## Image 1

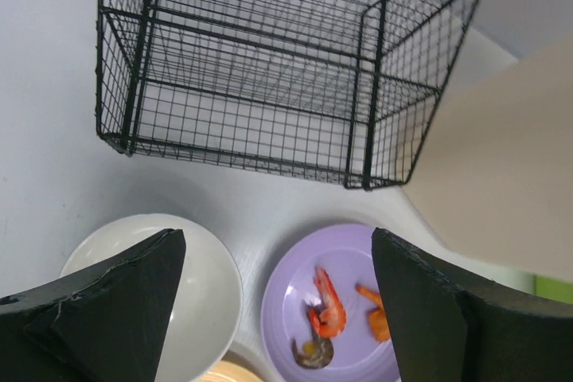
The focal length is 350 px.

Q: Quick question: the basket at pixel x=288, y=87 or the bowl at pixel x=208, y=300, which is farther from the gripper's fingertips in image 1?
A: the basket
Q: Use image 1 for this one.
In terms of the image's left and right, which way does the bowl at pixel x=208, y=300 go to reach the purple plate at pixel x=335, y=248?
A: right
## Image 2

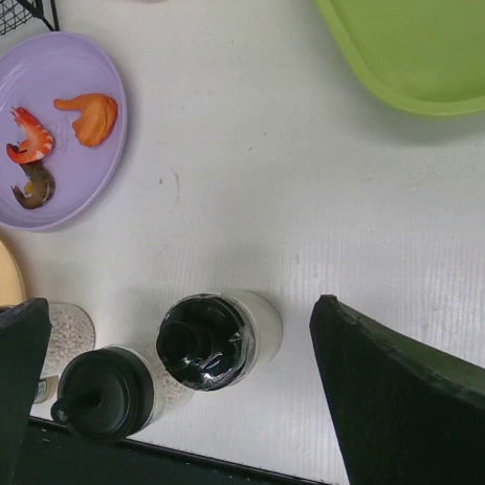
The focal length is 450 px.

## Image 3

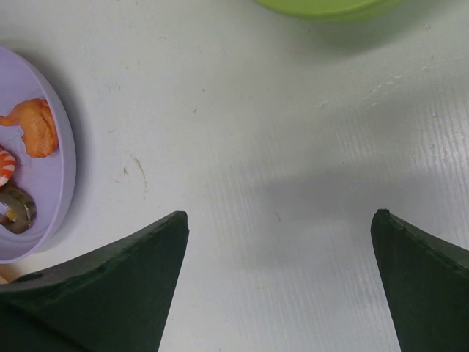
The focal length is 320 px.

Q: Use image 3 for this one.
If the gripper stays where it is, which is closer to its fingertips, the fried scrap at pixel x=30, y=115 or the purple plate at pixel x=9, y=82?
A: the fried scrap
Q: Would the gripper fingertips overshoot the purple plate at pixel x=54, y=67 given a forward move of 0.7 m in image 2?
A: yes
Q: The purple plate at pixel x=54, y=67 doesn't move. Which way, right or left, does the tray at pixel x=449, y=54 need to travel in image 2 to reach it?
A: left
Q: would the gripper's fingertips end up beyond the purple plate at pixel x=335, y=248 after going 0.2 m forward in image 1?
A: yes
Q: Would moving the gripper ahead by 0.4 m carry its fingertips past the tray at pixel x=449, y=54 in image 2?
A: yes
